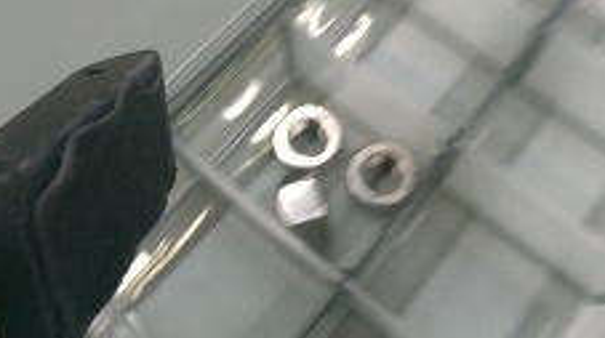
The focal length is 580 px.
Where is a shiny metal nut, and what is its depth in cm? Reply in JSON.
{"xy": [307, 131], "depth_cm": 19.6}
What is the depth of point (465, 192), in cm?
19.2
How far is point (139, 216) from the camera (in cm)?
8.4
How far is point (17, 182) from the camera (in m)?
0.062
